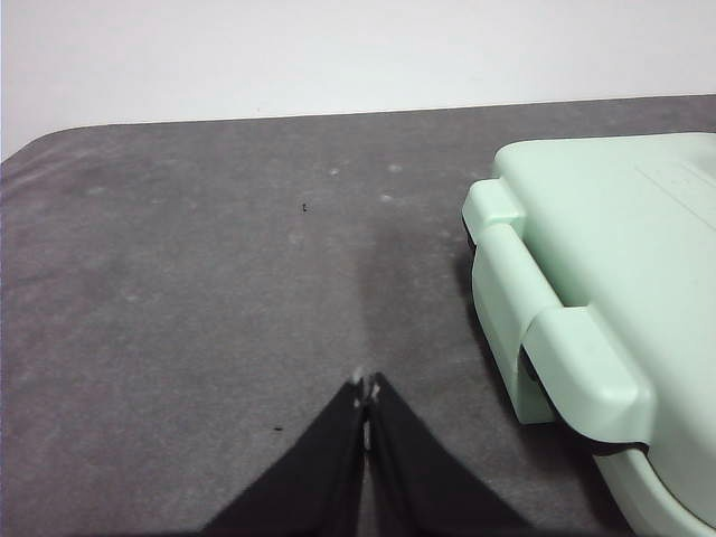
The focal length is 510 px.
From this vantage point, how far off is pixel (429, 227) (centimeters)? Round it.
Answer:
42cm.
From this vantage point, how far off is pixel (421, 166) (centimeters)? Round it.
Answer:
53cm.
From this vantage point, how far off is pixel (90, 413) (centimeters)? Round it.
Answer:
27cm.
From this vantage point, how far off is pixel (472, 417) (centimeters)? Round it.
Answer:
26cm.
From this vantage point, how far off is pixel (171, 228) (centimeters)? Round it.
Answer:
43cm.
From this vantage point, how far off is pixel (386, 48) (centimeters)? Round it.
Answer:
65cm.
